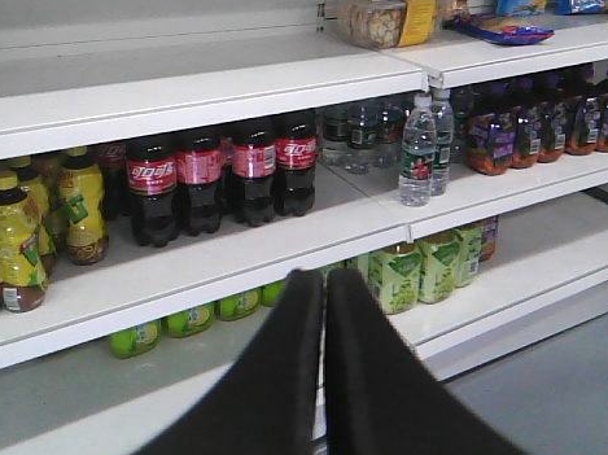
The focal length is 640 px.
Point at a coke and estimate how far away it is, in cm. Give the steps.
Location: (149, 156)
Endpoints: (130, 193), (173, 189)
Size in pixels = √((173 - 130)² + (193 - 189)²) = 43 px
Physical size ≈ 6.9 cm
Depth = focal length · physical size / size in pixels = 640 · 6.9 / 43 = 102.7 cm
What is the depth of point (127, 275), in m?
1.012
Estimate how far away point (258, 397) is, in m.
0.075
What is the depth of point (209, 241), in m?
1.109
